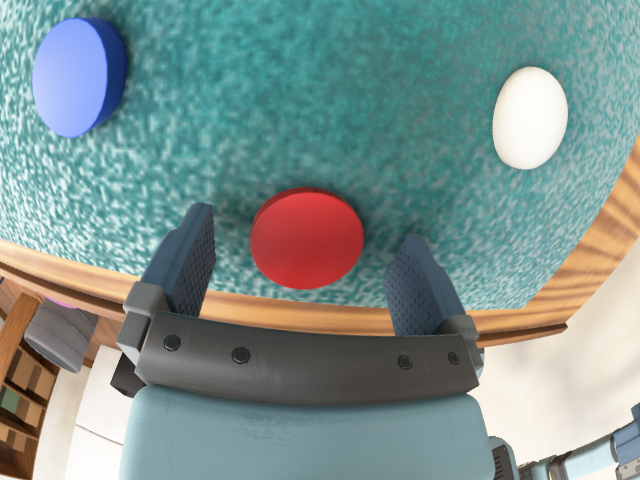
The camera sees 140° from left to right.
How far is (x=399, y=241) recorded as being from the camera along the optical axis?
151 mm

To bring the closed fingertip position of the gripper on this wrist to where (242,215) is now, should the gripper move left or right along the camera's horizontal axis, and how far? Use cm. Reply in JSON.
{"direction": "left", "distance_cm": 3.5}

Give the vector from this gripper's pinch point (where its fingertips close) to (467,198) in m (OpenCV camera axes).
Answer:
(0.091, -0.028, 0.001)

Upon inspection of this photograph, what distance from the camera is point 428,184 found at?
0.415ft

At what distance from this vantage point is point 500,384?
1.19 metres

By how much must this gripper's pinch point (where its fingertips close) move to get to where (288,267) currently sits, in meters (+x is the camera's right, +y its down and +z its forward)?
(-0.011, 0.011, 0.009)

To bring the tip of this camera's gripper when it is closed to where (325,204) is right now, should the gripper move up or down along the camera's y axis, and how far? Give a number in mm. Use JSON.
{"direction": "up", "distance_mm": 21}

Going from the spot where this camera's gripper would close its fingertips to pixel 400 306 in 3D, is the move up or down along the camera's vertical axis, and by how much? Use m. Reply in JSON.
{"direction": "down", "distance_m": 0.029}

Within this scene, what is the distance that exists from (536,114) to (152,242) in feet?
0.73

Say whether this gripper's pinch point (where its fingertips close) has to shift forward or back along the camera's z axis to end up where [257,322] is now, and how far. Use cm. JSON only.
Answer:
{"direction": "forward", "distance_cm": 9.1}

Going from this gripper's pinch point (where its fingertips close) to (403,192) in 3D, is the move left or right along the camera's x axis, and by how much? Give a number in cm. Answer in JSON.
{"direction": "right", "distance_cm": 4.9}

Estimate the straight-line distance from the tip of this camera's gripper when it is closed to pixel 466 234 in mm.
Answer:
102

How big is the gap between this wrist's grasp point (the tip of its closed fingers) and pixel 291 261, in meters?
0.01

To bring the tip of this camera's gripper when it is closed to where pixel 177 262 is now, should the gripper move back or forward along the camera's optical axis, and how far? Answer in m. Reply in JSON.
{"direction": "back", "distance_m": 0.049}

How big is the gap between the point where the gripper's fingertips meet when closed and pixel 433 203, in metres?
0.07

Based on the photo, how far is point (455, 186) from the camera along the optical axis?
0.418 ft

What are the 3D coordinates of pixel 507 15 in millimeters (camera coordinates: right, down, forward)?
(86, -103, 65)

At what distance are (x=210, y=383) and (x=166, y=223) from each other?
0.12 m

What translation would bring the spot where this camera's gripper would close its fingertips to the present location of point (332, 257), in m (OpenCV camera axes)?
(0.013, 0.005, 0.010)

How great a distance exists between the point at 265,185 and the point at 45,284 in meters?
0.31
